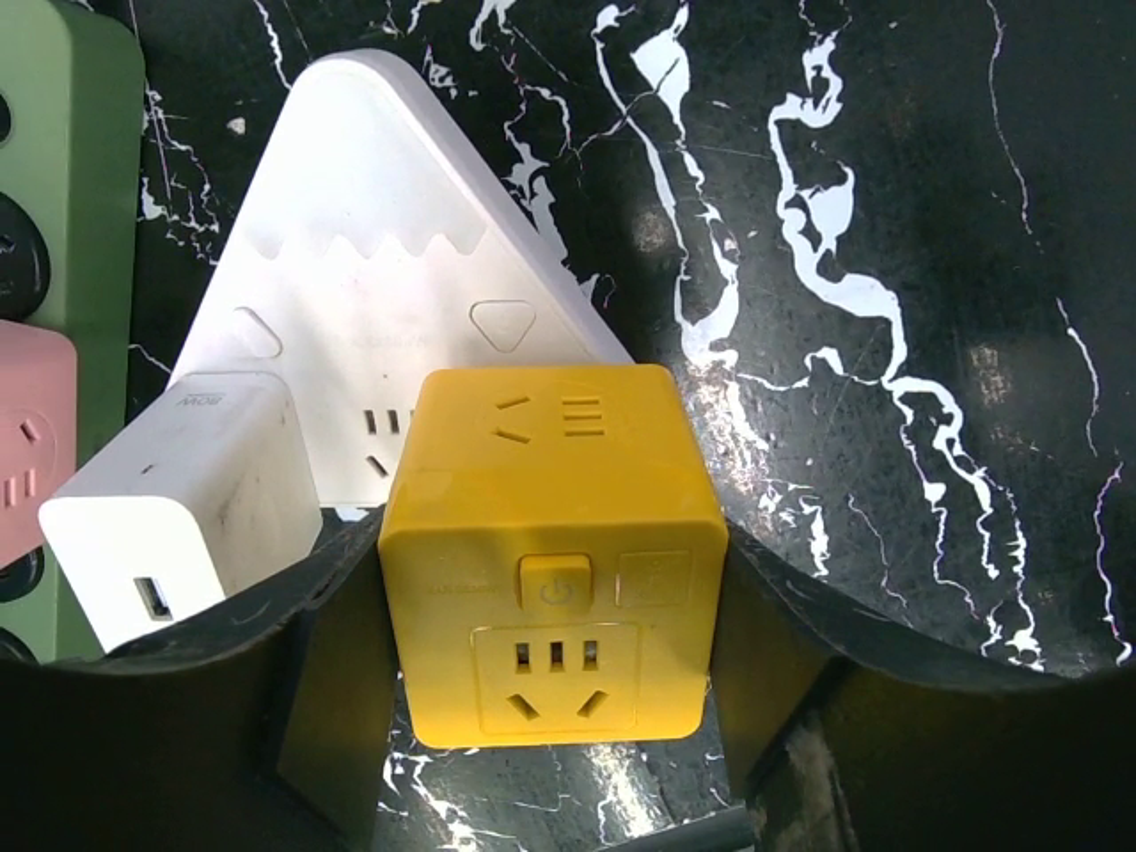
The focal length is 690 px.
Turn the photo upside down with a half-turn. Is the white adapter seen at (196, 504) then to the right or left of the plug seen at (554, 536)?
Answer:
right
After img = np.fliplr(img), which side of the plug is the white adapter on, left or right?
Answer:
right
